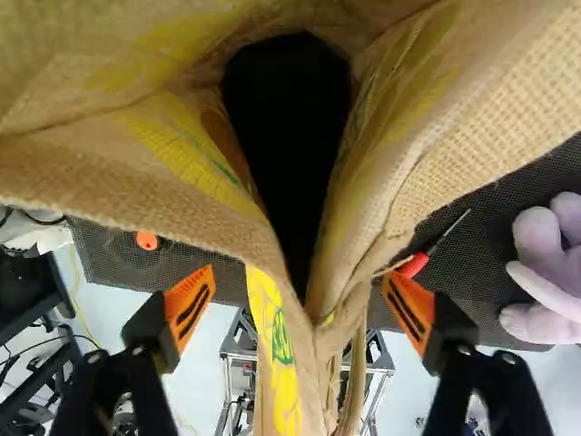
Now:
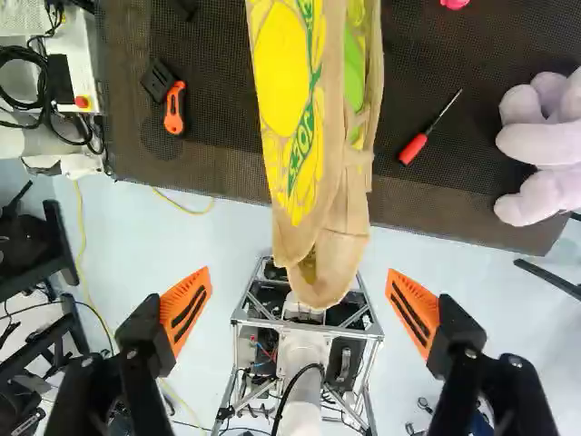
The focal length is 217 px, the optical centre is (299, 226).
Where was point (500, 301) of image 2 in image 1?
hidden
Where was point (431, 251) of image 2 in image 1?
hidden
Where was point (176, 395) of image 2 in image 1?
[178, 415]
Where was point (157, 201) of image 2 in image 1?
hidden
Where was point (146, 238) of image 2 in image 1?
hidden
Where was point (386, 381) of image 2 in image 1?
[384, 405]
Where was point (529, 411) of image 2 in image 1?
on the gripper
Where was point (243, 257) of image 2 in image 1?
hidden
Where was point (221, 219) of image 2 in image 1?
hidden
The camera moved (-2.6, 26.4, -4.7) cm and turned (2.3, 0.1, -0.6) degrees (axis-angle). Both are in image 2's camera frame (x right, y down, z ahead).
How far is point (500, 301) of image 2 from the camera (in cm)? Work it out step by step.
In image 1: hidden, so can't triangulate
Estimated depth ≈ 135.6 cm
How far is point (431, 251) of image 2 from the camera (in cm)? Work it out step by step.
In image 1: hidden, so can't triangulate
Estimated depth ≈ 126.2 cm
